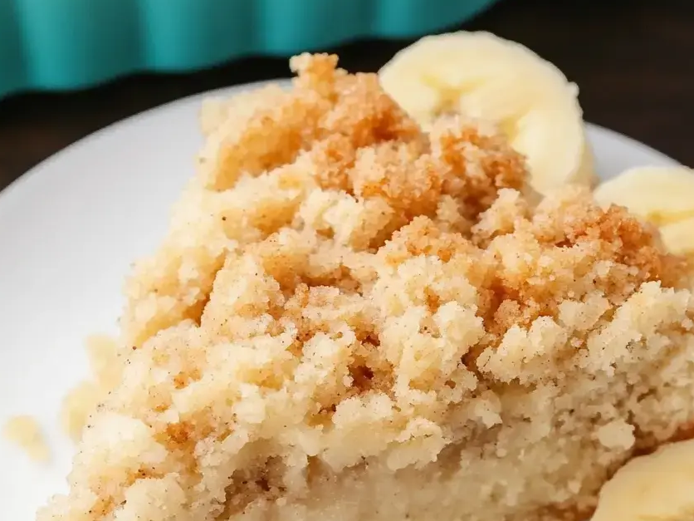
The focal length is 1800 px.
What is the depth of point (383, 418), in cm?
24.9
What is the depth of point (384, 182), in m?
0.27
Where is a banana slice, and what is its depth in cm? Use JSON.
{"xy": [496, 98], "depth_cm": 30.2}
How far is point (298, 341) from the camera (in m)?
0.25
